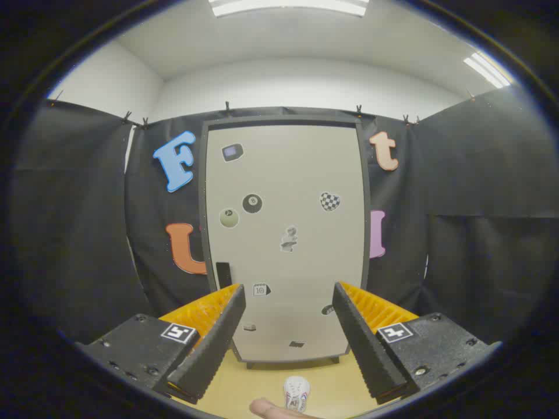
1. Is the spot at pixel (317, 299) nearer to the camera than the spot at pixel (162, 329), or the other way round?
The spot at pixel (162, 329)
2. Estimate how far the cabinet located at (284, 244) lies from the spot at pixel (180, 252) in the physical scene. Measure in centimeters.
68.1 cm
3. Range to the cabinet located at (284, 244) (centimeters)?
39.7 cm
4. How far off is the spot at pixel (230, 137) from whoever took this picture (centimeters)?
39.6 cm
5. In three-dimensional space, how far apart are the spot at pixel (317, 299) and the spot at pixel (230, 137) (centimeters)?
47.6 cm
